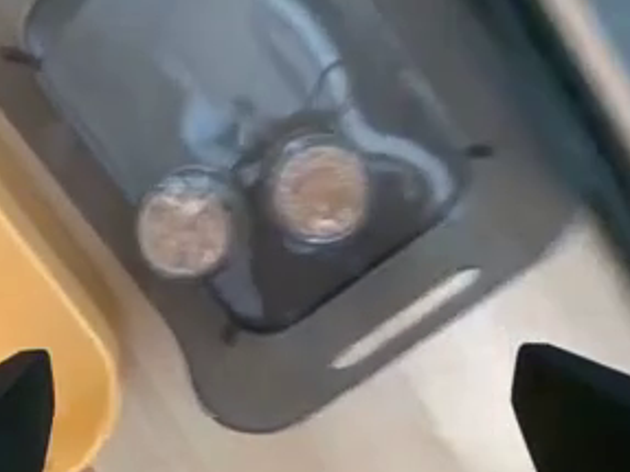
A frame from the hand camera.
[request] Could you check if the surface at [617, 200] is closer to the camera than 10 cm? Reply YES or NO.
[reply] NO
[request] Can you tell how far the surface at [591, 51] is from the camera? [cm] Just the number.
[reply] 29.5
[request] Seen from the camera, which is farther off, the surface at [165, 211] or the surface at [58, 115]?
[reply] surface at [58, 115]
